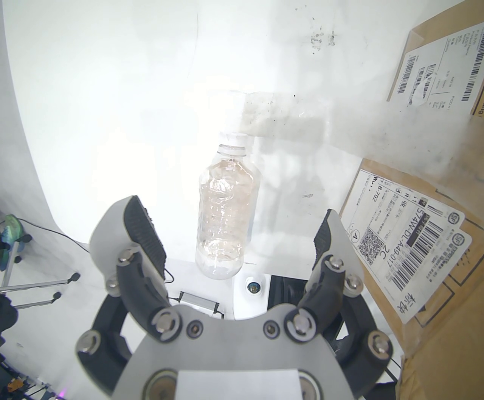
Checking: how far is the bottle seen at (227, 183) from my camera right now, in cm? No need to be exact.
19 centimetres
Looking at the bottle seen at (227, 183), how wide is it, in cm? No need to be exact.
6 centimetres
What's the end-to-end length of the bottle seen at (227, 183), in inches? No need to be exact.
7 inches
